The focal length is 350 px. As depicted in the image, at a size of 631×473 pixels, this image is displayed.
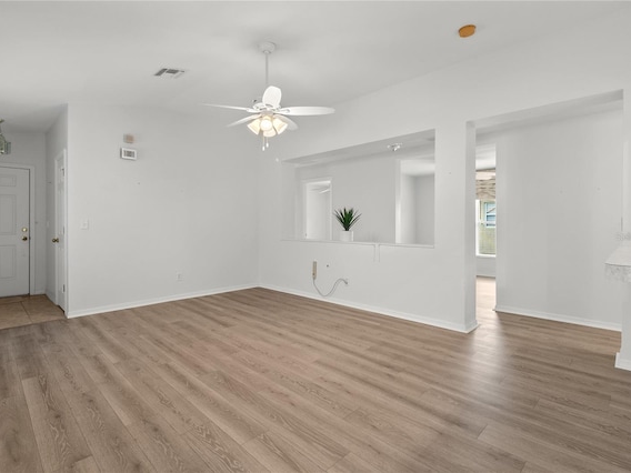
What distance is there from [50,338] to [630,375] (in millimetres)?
5120

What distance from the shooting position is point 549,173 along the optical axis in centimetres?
455

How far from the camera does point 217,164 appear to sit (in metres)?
5.72

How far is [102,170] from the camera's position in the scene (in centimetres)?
455

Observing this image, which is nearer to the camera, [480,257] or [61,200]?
[61,200]

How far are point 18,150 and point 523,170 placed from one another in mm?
7613

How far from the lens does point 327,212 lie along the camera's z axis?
32.0 ft

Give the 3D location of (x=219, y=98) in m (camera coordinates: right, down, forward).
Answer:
(-1.26, -1.80, 4.53)

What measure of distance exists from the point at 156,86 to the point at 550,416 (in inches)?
186

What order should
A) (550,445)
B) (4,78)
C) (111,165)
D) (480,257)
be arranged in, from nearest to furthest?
(550,445), (4,78), (111,165), (480,257)

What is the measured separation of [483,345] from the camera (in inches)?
134

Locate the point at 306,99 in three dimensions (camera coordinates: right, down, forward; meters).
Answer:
(-0.14, -1.85, 4.74)

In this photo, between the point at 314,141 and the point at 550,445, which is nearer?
the point at 550,445

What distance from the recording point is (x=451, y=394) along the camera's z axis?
7.90ft

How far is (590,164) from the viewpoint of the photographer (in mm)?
4253

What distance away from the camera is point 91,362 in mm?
2867

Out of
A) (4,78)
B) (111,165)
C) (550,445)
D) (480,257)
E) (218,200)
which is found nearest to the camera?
(550,445)

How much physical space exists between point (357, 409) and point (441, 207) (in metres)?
2.57

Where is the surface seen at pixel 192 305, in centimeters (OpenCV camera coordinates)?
(-173, 97, 487)

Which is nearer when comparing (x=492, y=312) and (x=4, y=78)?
(x=4, y=78)

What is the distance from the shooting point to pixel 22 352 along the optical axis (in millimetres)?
3072

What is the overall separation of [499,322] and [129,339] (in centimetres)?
412

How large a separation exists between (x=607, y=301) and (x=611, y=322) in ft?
0.76
